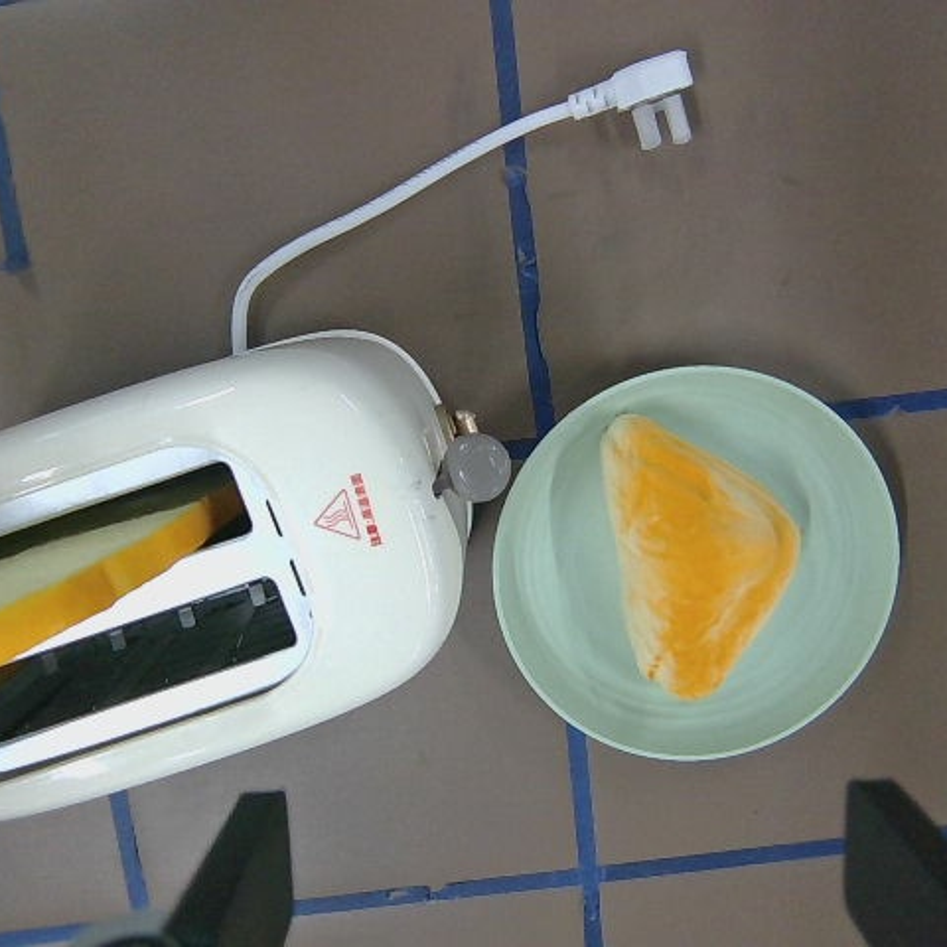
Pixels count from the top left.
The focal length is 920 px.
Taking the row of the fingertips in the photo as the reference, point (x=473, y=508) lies above it.
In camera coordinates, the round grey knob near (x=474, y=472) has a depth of 12.4 inches.
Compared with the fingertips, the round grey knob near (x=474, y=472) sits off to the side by 0.8 inches left.
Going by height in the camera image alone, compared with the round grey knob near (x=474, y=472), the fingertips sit lower.
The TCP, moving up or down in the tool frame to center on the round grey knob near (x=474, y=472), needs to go 1.7 inches up.
